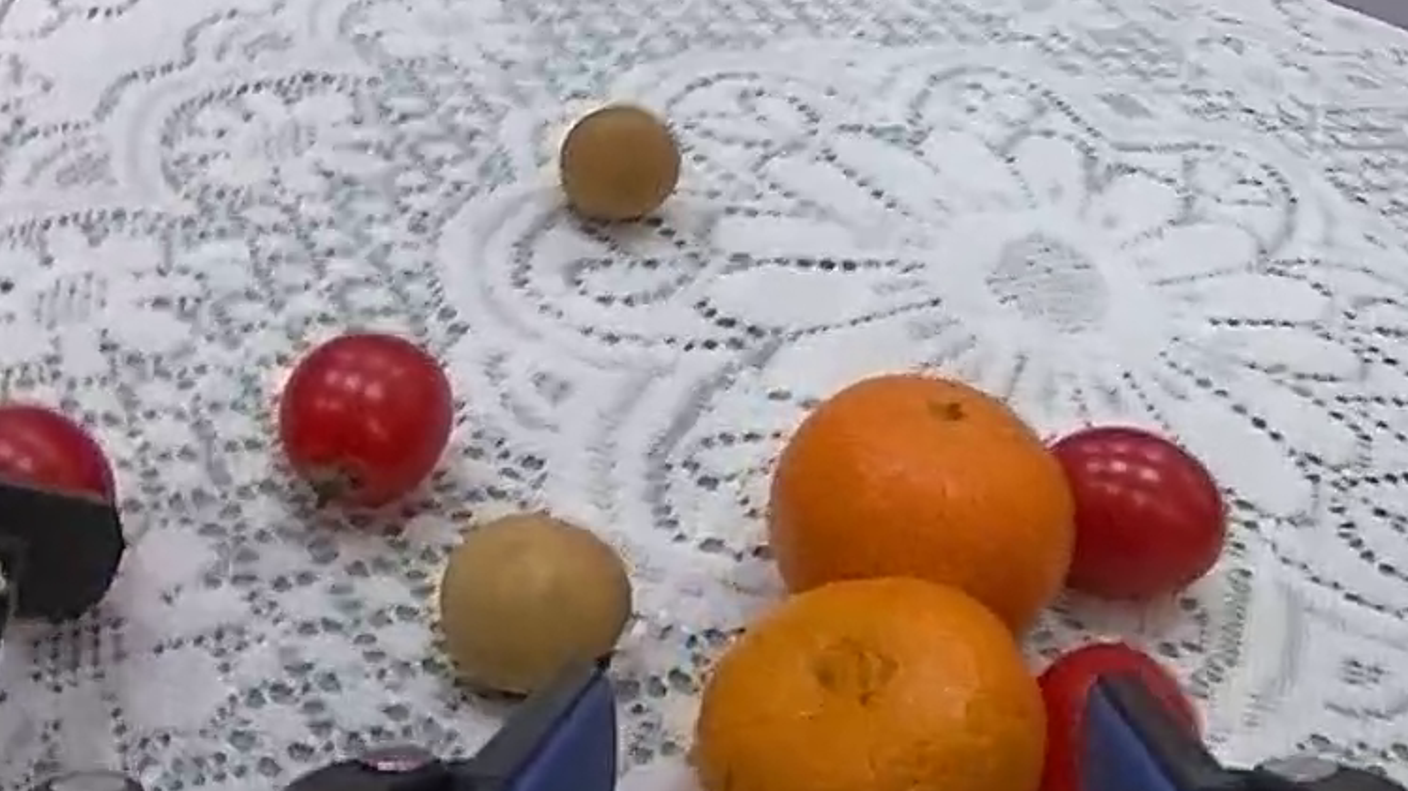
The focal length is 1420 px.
What gripper opening do I need for the brown fruit seen at (619, 156)? Use a full sentence.
For the brown fruit seen at (619, 156), the width is 0.026 metres.
Which one is closer to the lens, the brown fruit seen at (619, 156) or the small orange seen at (871, 726), in this image? Use a full sentence.
Of the brown fruit seen at (619, 156) and the small orange seen at (871, 726), nearest the camera position is the small orange.
Kindly provide the distance between the brown fruit seen at (619, 156) and the small orange seen at (871, 726). Use a full sentence.
A straight line from the brown fruit seen at (619, 156) to the small orange seen at (871, 726) would be 0.164 metres long.
